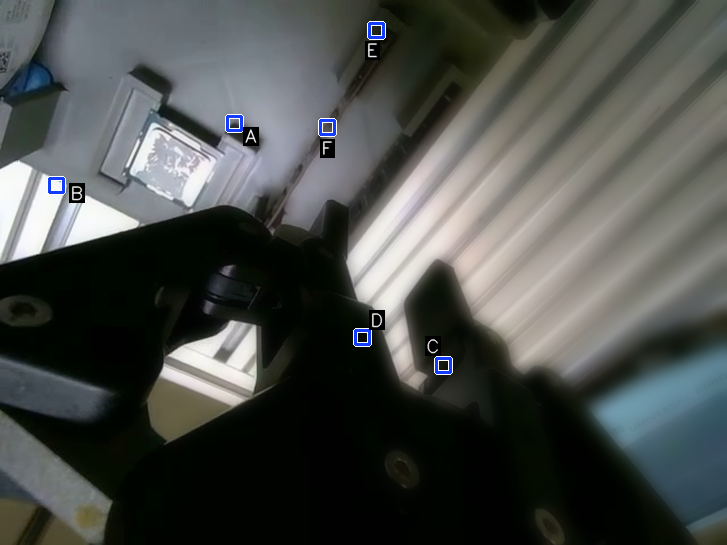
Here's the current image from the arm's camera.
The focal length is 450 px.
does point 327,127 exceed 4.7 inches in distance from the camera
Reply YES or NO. YES
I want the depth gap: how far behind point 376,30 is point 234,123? 1.4 inches
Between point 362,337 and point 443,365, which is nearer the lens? point 362,337
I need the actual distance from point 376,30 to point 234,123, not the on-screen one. 3.2 inches
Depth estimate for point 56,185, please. 9.3 inches
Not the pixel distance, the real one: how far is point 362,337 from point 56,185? 8.9 inches
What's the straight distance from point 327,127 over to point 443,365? 5.6 inches
